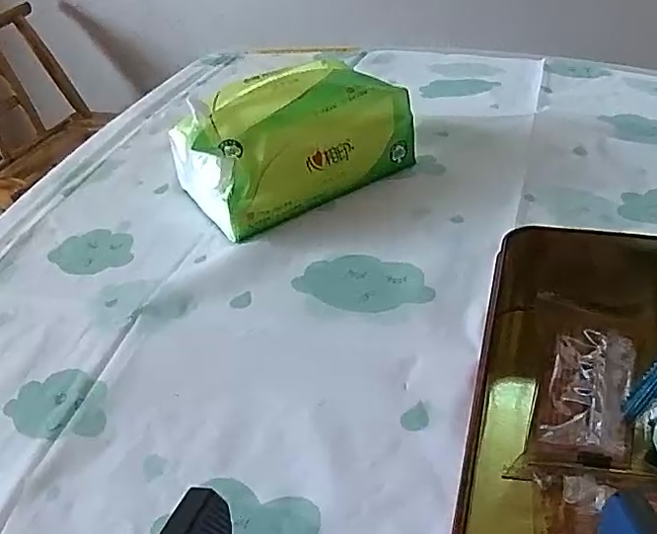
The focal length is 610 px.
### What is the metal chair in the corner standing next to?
The chair is wooden, not metal; it's beside the table.

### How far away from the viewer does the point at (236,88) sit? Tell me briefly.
Close to 36.8 centimetres.

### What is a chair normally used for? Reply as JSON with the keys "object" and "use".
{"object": "chair", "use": "sitting on"}

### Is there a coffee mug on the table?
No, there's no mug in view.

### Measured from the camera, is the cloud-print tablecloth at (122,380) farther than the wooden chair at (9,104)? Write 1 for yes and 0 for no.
0

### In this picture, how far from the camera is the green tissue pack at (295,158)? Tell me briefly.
It's about 34.8 centimetres away.

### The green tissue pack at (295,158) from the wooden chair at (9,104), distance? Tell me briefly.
roughly 138.9 centimetres

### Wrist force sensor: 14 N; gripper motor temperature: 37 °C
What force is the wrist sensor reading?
The wrist force sensor is reading 14 N.

